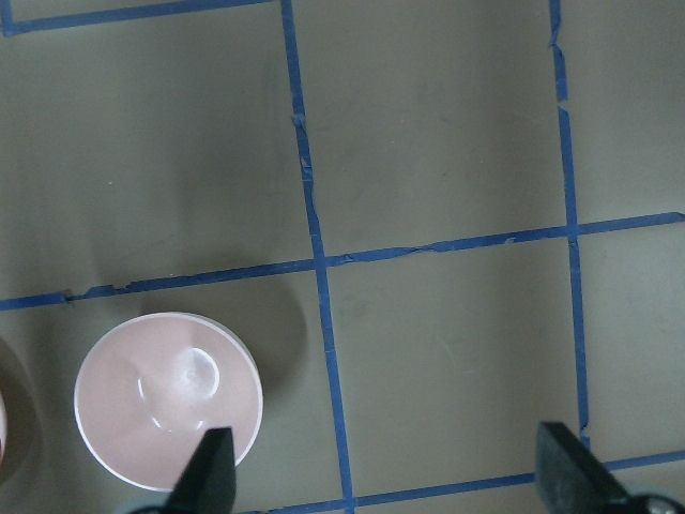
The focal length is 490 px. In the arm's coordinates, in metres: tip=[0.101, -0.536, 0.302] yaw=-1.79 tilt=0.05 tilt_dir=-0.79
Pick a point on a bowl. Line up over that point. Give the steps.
Bowl: at (167, 377)
Where the gripper would land: (350, 303)
Error right in the image ≈ -0.172 m
Error up in the image ≈ -0.066 m
Image right, in the arm's axes = (cos(yaw), sin(yaw)) = (cos(-1.79), sin(-1.79)) = (-0.217, -0.976)
Image up, in the arm's axes = (-sin(yaw), cos(yaw)) = (0.976, -0.217)
Move = error right × image right + error up × image up = -0.172 × (-0.217, -0.976) + (-0.066) × (0.976, -0.217) = (-0.027, 0.182) m
Target = tip + move = (0.101, -0.536) + (-0.027, 0.182) = (0.074, -0.354) m
Length of the move = √((-0.027)² + 0.182²) = 0.184 m
Already lined up (within 0.02 m)? 0.184 ≥ 0.02, so no
